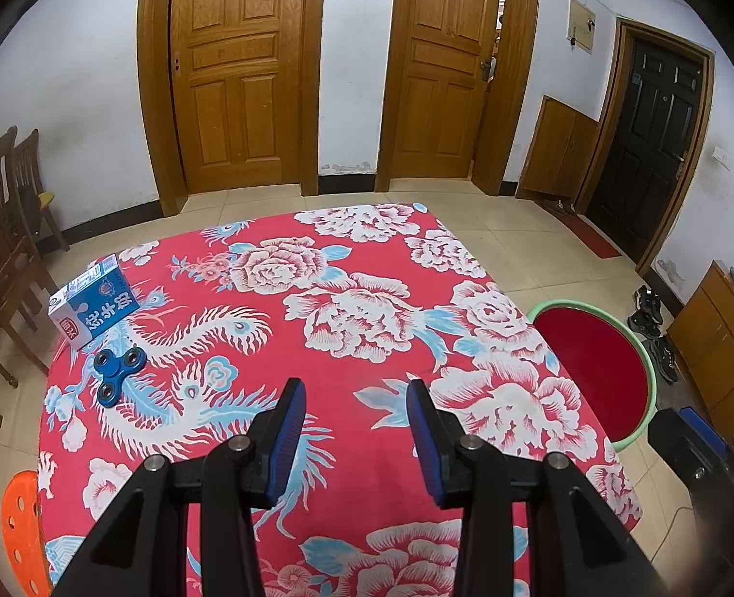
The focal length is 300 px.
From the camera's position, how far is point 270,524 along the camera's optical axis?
15.1cm

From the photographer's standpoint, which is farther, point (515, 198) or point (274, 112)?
point (515, 198)

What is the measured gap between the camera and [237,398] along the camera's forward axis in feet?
0.718

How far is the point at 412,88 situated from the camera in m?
1.561

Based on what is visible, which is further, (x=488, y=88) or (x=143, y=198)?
(x=488, y=88)

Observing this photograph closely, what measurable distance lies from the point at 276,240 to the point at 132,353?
0.233 meters

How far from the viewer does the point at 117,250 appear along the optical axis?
1.264 meters

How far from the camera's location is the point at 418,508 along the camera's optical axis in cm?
16.8

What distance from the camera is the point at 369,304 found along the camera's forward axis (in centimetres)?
30.9

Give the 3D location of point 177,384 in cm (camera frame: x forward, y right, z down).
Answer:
(21.8, -16.9, 7.5)

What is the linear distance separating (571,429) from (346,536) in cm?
21.7

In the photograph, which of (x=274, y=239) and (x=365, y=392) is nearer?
(x=365, y=392)

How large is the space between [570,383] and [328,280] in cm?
28.9

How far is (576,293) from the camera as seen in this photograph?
1.282m

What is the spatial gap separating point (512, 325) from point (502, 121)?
6.707ft

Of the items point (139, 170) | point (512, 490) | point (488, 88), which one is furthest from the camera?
point (488, 88)

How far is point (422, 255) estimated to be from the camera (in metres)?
0.383

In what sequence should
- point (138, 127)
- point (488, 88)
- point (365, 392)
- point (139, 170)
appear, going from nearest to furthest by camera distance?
1. point (365, 392)
2. point (138, 127)
3. point (139, 170)
4. point (488, 88)

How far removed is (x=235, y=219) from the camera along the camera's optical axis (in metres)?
1.485

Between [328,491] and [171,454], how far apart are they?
0.128m

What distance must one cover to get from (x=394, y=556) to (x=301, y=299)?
0.827ft

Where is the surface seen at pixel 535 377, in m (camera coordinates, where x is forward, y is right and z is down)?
(0.252, 0.166, 0.076)

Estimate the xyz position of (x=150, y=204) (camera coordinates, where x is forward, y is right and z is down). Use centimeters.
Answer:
(141.3, -132.1, -59.2)
